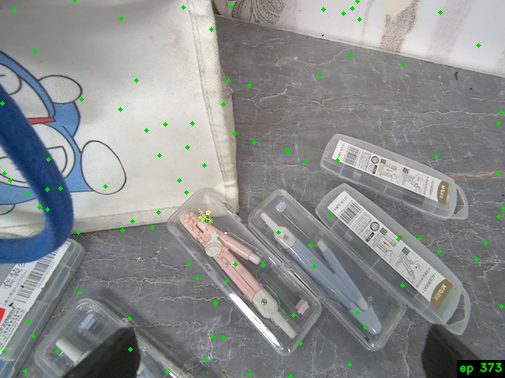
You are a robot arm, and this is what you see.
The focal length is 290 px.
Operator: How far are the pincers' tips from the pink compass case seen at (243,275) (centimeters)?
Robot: My estimate: 13.9 cm.
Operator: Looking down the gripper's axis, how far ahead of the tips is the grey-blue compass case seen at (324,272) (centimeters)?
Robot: Roughly 12.2 cm ahead of the tips.
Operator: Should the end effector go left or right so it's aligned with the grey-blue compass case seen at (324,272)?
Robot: The answer is right.
